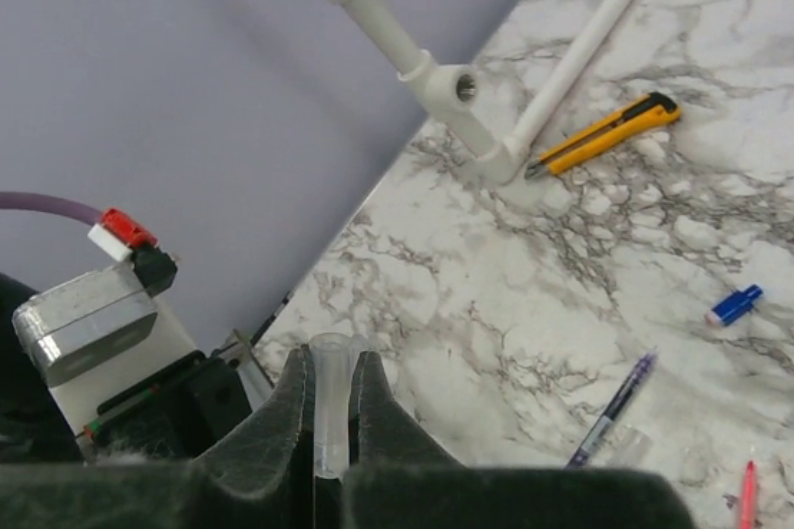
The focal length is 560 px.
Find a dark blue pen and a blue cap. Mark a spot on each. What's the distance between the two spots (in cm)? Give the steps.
Dark blue pen: pixel (641, 372), depth ~ 41.8 cm
Blue cap: pixel (737, 304), depth ~ 39.2 cm
Difference in the image plane ~ 7.6 cm
Depth difference = 41.8 - 39.2 = 2.6 cm
Total distance = sqrt(difference in the image plane**2 + depth difference**2) = sqrt(7.6**2 + 2.6**2) = 8.0 cm
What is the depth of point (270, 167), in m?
0.708
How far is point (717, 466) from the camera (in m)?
0.366
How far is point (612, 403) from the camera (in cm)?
41.9
